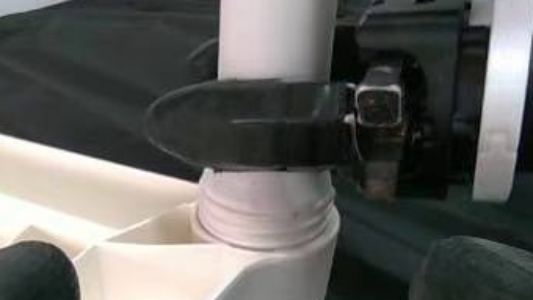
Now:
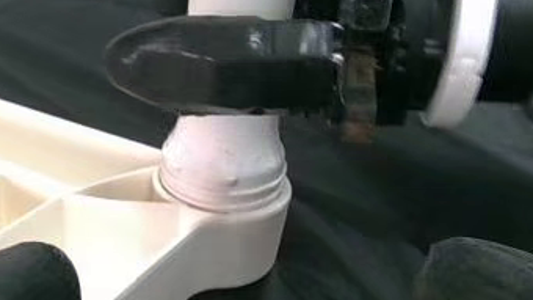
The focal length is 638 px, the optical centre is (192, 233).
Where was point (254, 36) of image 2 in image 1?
moved
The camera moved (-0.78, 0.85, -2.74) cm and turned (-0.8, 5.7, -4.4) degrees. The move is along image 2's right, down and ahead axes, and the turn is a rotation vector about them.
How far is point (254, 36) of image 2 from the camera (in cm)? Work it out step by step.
Same point in image 1: it moved, so can't triangulate
Estimated depth: about 16.7 cm
